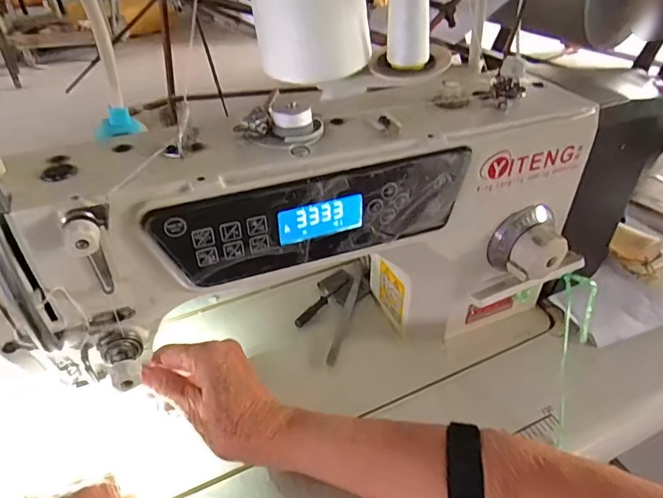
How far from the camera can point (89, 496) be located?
28.0cm

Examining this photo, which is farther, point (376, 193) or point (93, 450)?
point (93, 450)

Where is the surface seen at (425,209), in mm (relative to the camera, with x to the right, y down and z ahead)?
(65, -28, 329)

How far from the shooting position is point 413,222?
1.086 ft

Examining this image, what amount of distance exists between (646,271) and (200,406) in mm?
455

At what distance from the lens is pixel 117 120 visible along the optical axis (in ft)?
1.10

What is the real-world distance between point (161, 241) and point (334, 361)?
0.21m

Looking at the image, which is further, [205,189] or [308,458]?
[308,458]

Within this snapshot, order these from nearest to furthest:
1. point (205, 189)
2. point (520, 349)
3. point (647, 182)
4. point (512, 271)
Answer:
point (205, 189)
point (512, 271)
point (520, 349)
point (647, 182)

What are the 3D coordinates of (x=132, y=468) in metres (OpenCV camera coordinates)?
(-0.147, 0.162, 0.356)

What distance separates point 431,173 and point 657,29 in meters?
1.73

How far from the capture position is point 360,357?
1.437 ft

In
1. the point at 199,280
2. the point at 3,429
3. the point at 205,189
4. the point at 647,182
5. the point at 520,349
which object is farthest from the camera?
the point at 647,182

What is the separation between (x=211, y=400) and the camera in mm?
331

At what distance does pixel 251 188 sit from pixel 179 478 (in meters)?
0.23

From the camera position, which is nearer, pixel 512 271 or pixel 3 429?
pixel 3 429

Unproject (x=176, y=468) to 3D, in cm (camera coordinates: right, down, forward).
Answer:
(-11.6, 16.5, 36.0)

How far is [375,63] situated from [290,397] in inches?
18.60

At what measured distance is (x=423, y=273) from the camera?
0.40 meters

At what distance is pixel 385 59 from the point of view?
664mm

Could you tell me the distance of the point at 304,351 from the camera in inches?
17.34

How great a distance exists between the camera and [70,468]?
0.34m

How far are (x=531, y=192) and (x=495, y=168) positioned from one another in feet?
0.23
